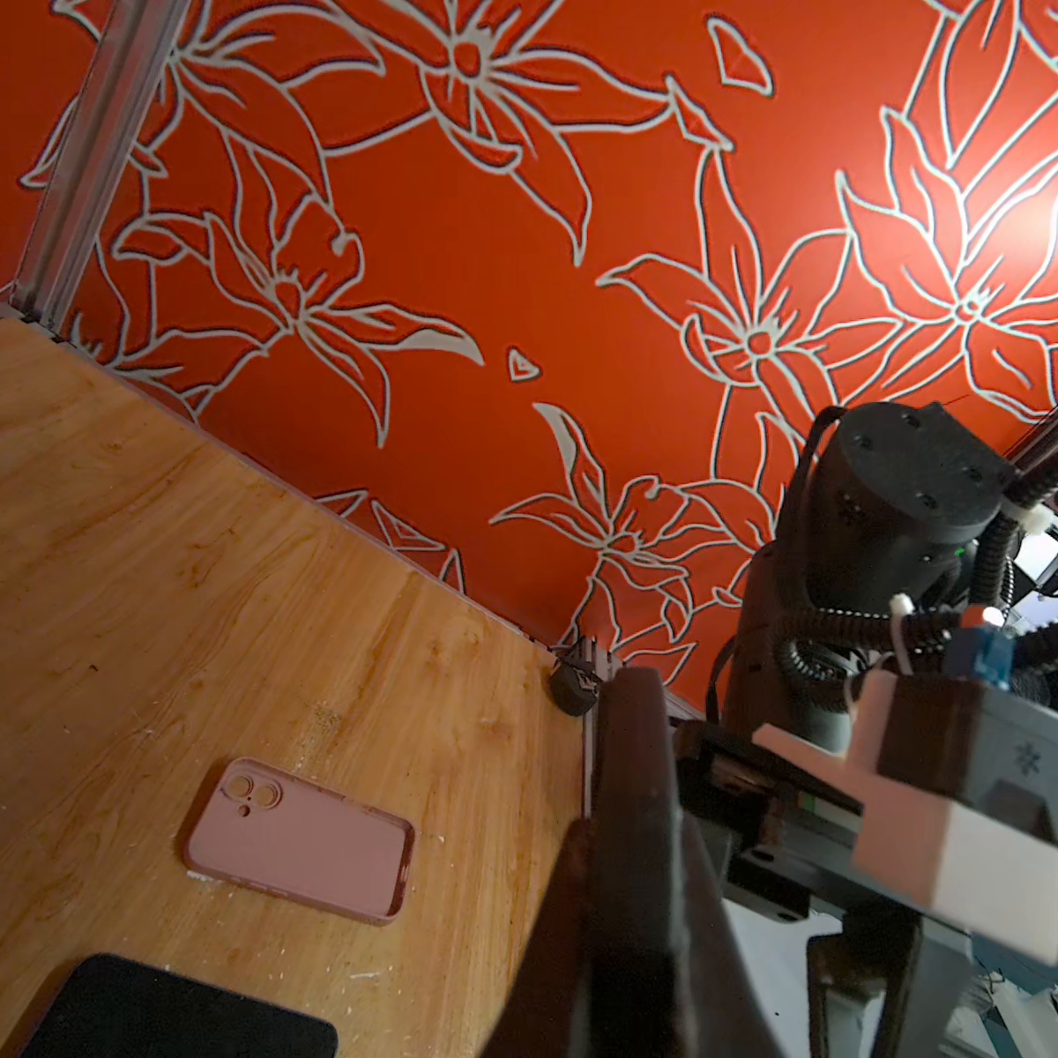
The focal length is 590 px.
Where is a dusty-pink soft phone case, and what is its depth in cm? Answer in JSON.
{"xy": [299, 846], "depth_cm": 42.0}
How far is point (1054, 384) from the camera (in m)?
0.73
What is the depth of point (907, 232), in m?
0.65
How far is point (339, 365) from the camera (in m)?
0.69
